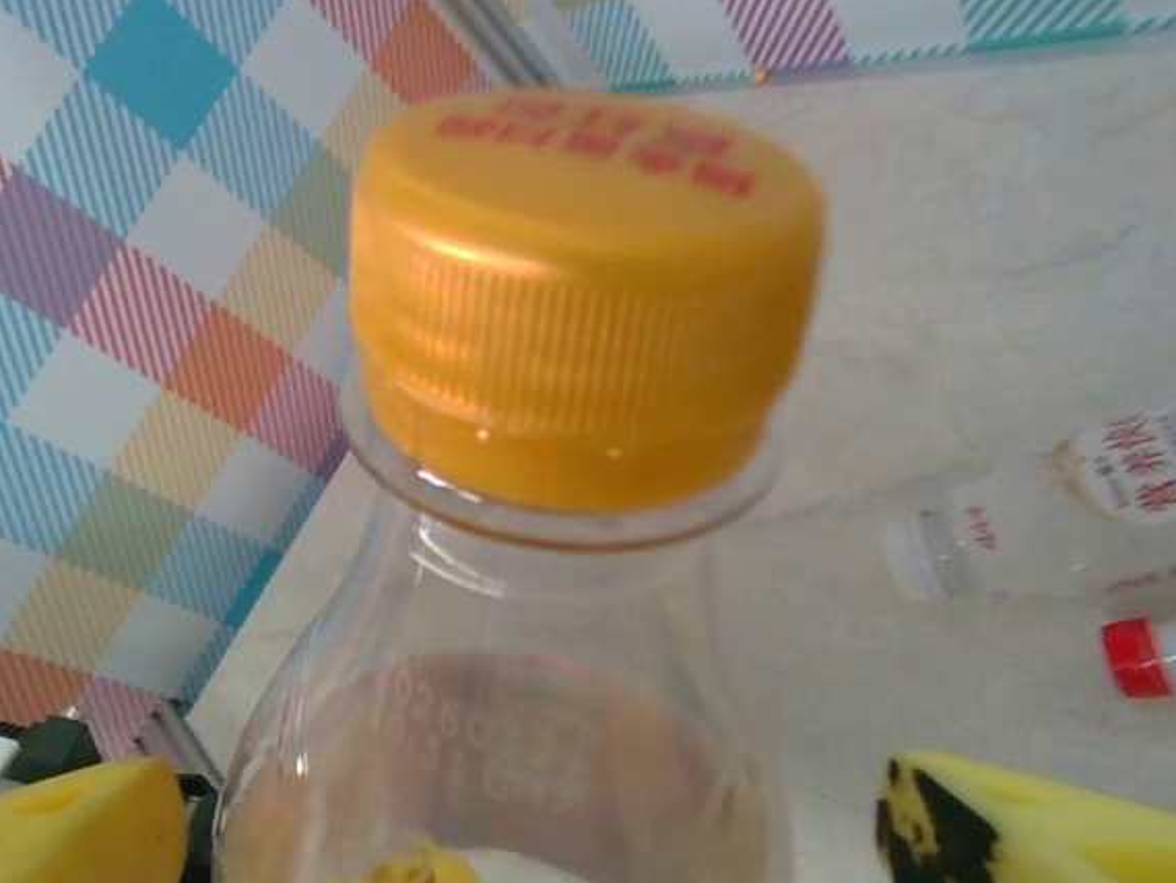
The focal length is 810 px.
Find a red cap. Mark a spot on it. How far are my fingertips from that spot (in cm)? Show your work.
Where the fingertips would meet: at (527, 797), depth: about 9.3 cm
Red cap: at (1139, 675), depth: about 30.7 cm
Ahead = object depth - fingertip depth = 30.7 - 9.3 = 21.4 cm
Right of the fingertips: about 23.8 cm
Down from the fingertips: about 3.5 cm
Straight-line distance = sqrt(ahead^2 + right^2 + down^2) = sqrt(21.4^2 + 23.8^2 + 3.5^2) = 32.2 cm
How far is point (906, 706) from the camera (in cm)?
37.9
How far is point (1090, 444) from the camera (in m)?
0.318
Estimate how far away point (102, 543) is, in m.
0.708
